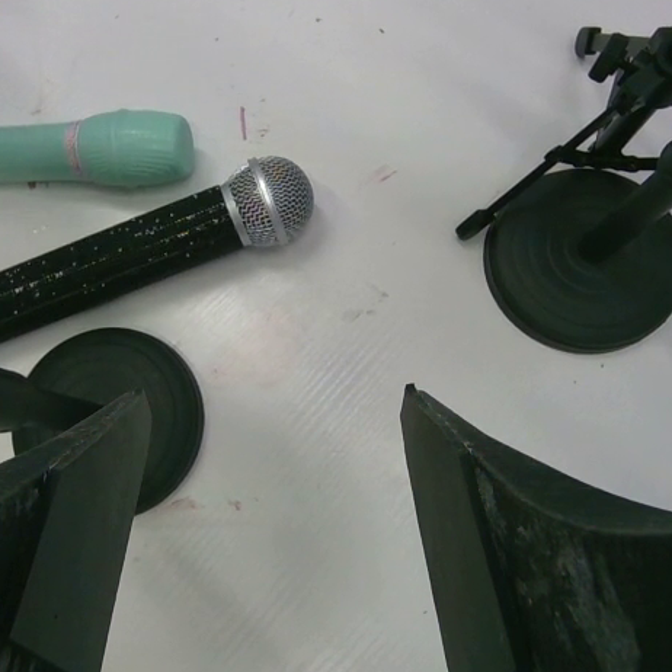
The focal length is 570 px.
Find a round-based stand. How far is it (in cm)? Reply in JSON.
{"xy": [579, 306], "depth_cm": 31.3}
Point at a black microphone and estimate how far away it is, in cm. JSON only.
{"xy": [262, 204], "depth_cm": 30.6}
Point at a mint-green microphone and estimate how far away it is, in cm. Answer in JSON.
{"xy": [117, 149], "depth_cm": 33.0}
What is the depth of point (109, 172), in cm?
33.9
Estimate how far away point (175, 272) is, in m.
0.33
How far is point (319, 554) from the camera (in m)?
0.31
